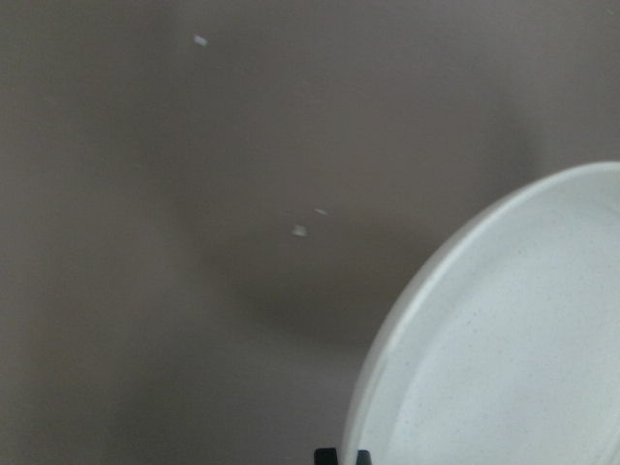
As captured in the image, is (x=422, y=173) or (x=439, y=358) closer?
(x=439, y=358)

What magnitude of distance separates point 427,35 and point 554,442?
8.20 inches

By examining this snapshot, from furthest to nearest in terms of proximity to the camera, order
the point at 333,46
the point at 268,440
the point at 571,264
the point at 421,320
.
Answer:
the point at 268,440
the point at 333,46
the point at 571,264
the point at 421,320

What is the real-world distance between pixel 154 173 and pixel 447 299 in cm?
15.0

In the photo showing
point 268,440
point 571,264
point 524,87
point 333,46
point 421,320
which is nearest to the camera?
point 421,320

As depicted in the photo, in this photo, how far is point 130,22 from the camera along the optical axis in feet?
0.669

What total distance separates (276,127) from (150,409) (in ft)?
0.561

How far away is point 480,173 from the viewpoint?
262 millimetres

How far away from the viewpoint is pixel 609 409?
8.43 inches

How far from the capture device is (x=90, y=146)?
21.4cm

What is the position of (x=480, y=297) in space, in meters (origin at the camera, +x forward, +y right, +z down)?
(0.171, 0.065, 0.024)

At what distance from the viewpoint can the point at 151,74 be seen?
21.1cm

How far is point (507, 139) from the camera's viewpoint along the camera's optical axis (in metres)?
0.260

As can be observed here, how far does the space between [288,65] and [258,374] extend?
0.563ft

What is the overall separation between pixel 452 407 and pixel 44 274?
0.201 meters

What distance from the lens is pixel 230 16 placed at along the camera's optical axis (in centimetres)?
21.2

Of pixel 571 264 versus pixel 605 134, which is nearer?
pixel 571 264

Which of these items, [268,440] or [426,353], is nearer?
[426,353]

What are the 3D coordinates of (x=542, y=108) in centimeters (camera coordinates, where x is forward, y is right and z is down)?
(26.0, 13.4, -7.3)

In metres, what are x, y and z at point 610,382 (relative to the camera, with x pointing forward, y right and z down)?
(0.211, 0.141, 0.069)

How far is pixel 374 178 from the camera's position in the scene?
24.9 centimetres

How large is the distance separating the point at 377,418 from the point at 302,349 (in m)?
0.110

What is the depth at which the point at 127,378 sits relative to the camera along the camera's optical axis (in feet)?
0.806
